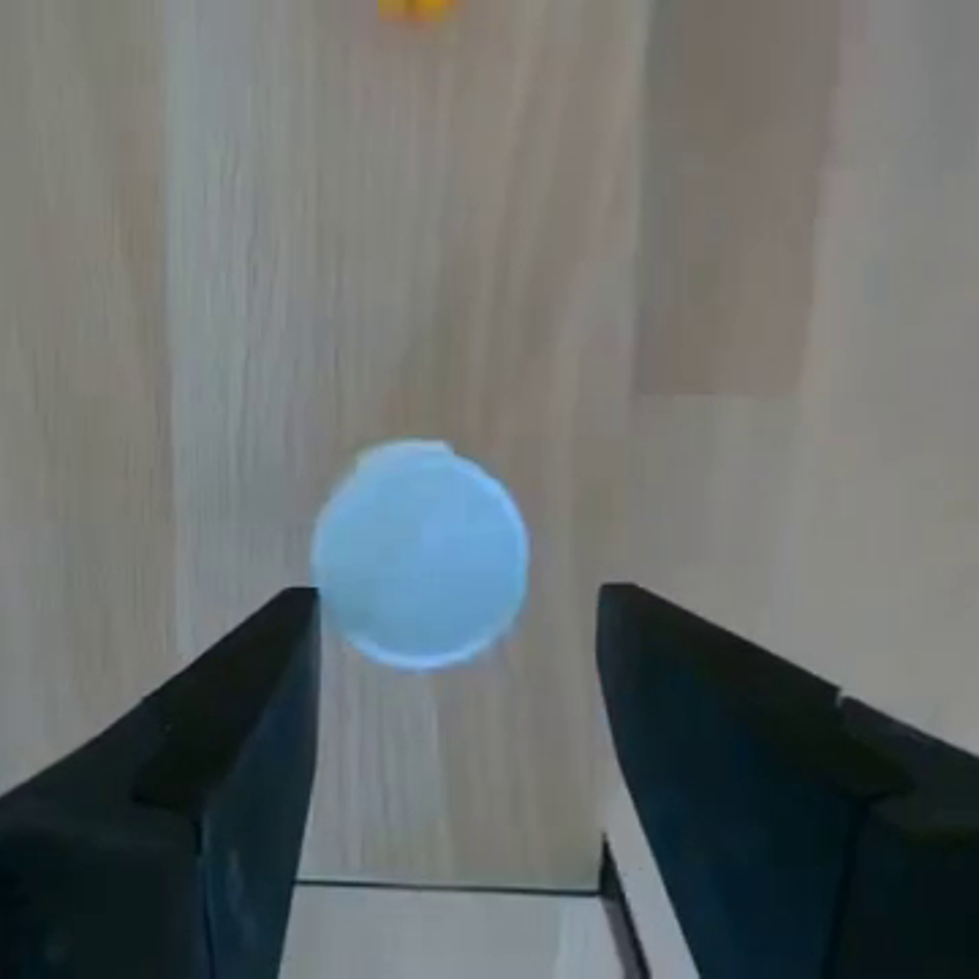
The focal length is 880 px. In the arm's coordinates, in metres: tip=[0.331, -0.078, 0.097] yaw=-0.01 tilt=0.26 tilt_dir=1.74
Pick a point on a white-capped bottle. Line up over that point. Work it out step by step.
White-capped bottle: at (422, 556)
Where the gripper would land: (456, 633)
Offset right in the image ≈ -0.004 m
Offset up in the image ≈ 0.011 m
Image right, in the arm's axes = (cos(yaw), sin(yaw)) = (cos(-0.01), sin(-0.01)) = (1.000, -0.010)
Image up, in the arm's axes = (-sin(yaw), cos(yaw)) = (0.010, 1.000)
Move = offset right * image right + offset up * image up = -0.004 * (1.000, -0.010) + 0.011 * (0.010, 1.000) = (-0.004, 0.011) m
New position = tip + move = (0.331, -0.078) + (-0.004, 0.011) = (0.327, -0.067) m
Length of the move = sqrt((-0.004)^2 + 0.011^2) = 0.012 m
Lined up to begin with (within 0.02 m)? 0.012 < 0.02, so yes
